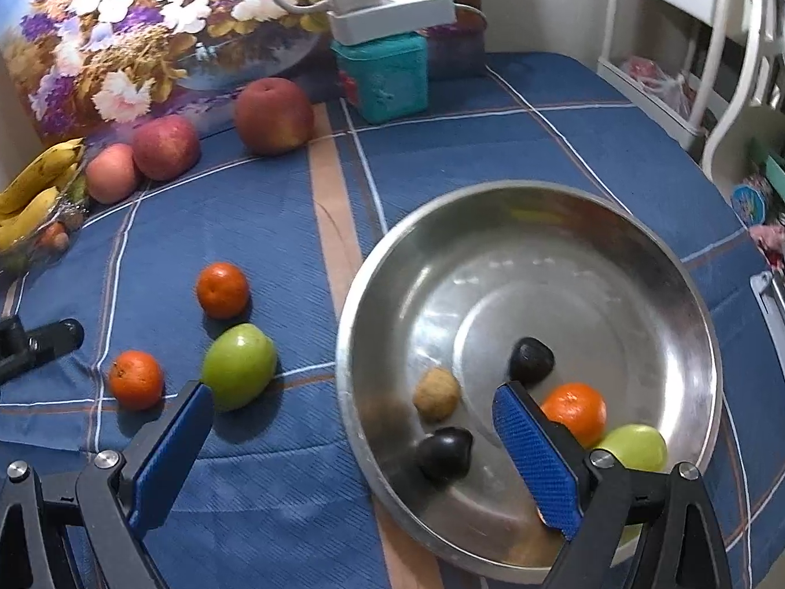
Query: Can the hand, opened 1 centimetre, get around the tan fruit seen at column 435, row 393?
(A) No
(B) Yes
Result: (A)
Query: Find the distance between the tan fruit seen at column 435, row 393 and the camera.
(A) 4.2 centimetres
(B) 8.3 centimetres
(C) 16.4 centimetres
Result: (C)
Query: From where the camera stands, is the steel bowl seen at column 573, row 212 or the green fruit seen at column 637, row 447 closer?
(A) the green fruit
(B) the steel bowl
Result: (A)
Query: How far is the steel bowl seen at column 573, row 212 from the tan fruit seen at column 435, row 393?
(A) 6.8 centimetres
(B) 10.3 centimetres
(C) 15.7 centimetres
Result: (C)
